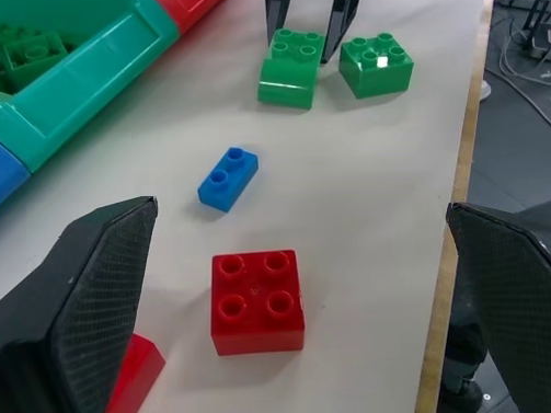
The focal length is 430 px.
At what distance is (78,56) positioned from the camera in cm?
21.4

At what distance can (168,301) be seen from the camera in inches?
6.46

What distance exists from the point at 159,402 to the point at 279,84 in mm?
170

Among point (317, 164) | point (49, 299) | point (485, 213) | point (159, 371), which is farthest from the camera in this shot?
point (317, 164)

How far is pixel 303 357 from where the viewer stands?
0.149m

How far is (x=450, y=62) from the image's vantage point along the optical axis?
0.258 metres

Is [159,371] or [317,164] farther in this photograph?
[317,164]

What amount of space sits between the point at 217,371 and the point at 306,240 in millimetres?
62

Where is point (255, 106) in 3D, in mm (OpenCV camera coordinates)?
(-11, -56, 241)

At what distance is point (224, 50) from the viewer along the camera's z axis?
27.9 centimetres

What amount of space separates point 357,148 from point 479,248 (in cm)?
12.9

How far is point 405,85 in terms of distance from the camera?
24.2 cm

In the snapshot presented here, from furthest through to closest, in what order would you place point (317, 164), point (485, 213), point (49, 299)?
point (317, 164) > point (485, 213) > point (49, 299)

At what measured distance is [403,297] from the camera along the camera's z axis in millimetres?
161

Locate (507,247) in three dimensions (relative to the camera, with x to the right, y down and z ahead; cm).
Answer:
(4.4, 0.8, 8.1)

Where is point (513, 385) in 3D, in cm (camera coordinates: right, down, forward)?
(4.2, 3.2, 7.8)

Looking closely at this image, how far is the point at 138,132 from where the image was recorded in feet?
0.761

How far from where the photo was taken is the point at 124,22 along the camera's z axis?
0.238 m

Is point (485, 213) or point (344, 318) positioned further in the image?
point (344, 318)

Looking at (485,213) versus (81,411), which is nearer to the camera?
(81,411)

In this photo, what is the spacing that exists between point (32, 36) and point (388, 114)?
0.746ft

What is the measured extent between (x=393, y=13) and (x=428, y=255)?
0.200m

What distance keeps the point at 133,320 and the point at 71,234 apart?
22 millimetres
